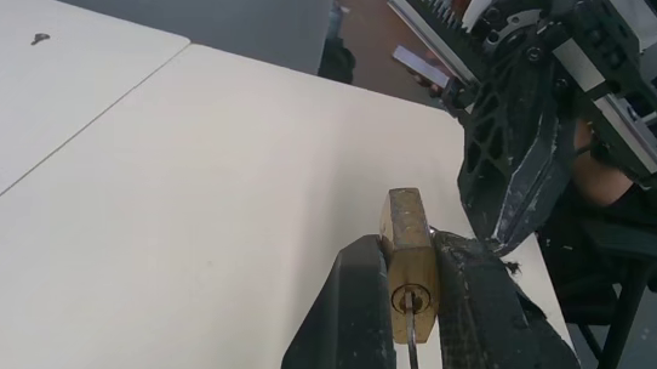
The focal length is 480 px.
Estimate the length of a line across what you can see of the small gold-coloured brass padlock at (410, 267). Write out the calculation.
Physical size ≈ 3.6 cm
Edges: (401, 189), (420, 343)
Apparent size = √((420 − 401)² + (343 − 189)²) = 155 px
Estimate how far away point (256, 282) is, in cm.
27.6
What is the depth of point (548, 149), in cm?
13.3
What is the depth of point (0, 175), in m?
0.289
